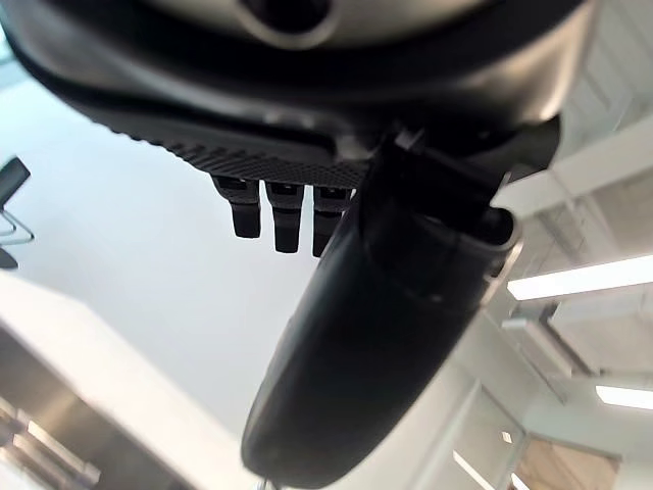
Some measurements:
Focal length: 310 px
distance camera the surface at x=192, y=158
About 2.9 inches

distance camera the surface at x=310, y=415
About 3.0 inches

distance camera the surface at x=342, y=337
About 2.5 inches

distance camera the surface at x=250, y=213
About 5.5 inches

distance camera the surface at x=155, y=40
About 1.7 inches

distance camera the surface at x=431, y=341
About 2.5 inches

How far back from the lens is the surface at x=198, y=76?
About 1.8 inches

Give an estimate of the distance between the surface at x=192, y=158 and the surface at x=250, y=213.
About 2.6 inches

